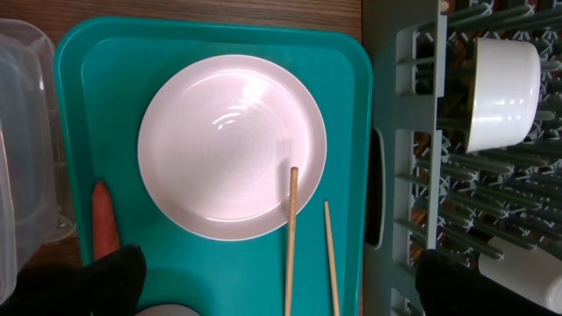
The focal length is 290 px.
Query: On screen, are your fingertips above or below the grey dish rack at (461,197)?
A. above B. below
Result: B.
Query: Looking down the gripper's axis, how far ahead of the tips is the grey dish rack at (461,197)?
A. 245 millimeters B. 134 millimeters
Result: A.
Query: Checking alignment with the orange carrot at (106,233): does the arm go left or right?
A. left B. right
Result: A.
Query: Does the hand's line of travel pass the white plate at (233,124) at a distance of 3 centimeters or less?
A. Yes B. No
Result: B.
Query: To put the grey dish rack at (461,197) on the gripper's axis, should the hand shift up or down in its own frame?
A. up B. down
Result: B.
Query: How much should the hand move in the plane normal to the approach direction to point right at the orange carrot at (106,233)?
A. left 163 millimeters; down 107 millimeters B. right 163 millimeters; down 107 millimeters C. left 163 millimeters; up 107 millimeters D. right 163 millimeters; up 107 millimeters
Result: A.
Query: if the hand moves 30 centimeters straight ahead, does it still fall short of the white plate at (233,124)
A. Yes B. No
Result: B.
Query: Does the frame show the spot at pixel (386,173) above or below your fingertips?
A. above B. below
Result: A.
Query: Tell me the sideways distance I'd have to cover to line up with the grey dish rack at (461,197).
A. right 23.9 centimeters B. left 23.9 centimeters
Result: A.
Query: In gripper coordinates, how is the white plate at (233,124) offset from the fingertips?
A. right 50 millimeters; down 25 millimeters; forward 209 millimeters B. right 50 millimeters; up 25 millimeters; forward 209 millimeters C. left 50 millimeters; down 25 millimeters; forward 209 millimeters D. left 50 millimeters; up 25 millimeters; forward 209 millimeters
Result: C.
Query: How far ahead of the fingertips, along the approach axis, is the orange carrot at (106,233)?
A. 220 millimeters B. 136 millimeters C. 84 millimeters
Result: B.
